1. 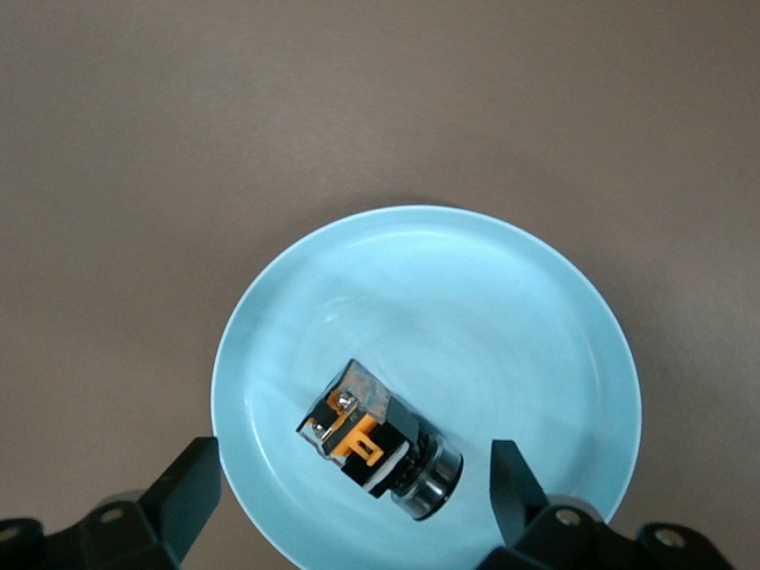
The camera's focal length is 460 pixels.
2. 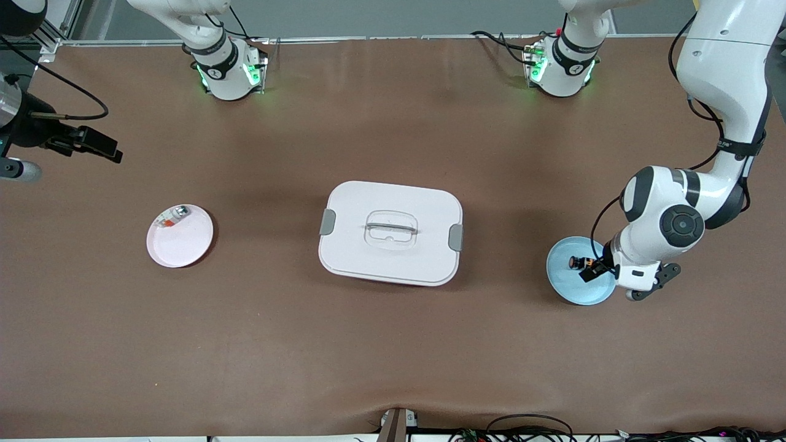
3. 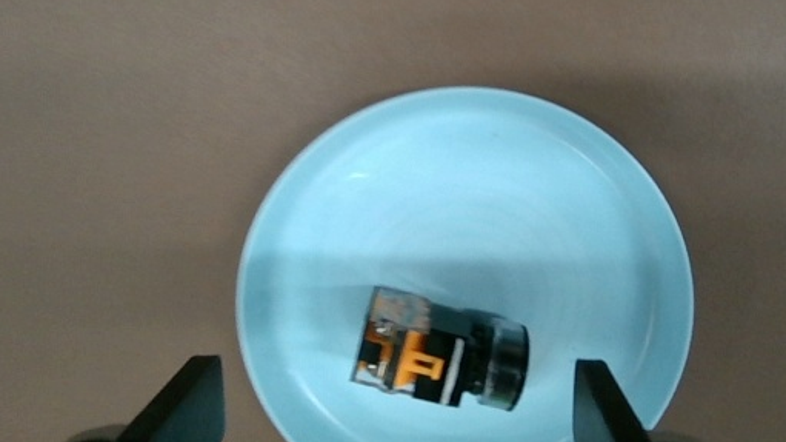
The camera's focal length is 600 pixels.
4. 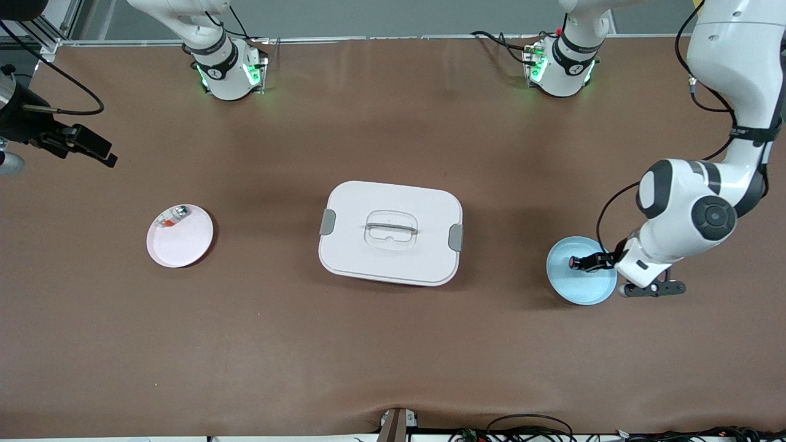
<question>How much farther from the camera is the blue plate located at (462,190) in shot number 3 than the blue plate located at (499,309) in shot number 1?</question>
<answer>4.8 cm</answer>
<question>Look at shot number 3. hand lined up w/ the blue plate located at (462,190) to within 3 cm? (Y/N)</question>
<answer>N</answer>
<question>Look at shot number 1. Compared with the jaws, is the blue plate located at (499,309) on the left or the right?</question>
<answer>right</answer>
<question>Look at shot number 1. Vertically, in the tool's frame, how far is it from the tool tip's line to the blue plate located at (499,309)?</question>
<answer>up 5.0 cm</answer>
